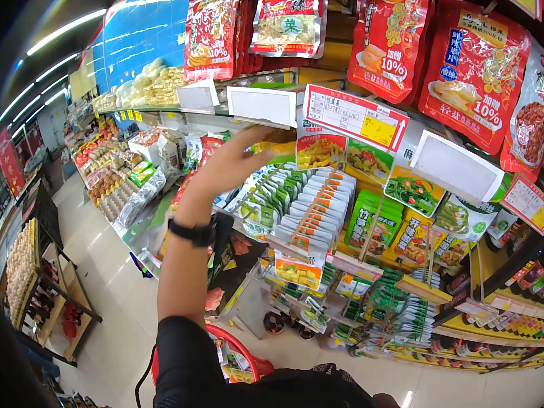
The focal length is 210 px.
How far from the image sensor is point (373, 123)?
0.158 m

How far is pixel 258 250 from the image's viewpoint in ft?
2.685

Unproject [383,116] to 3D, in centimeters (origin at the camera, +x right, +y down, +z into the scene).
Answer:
(9.1, -7.5, 14.7)

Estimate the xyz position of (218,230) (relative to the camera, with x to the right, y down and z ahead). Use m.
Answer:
(-0.090, 0.043, 0.342)

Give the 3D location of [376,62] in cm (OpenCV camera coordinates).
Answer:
(10.7, -15.8, 16.8)

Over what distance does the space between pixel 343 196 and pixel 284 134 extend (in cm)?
21.3

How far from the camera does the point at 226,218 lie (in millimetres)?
345

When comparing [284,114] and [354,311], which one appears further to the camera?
[354,311]

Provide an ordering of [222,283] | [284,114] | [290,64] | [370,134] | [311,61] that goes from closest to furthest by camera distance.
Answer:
[370,134] → [284,114] → [290,64] → [311,61] → [222,283]

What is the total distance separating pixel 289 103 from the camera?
191 millimetres

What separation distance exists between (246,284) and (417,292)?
568 mm

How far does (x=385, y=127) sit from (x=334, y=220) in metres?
0.302

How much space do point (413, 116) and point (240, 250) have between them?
0.734m

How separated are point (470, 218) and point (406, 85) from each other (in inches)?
11.09

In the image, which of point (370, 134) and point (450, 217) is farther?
point (450, 217)

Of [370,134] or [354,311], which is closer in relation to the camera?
[370,134]

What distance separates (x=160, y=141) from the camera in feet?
4.080

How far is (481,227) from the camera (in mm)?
239

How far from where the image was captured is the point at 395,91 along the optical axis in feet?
0.537

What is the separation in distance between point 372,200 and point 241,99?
0.380m

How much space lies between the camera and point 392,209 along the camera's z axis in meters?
0.431

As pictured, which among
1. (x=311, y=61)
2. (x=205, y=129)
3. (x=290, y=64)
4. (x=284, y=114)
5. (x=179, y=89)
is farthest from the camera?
(x=205, y=129)

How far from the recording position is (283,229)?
1.391 ft
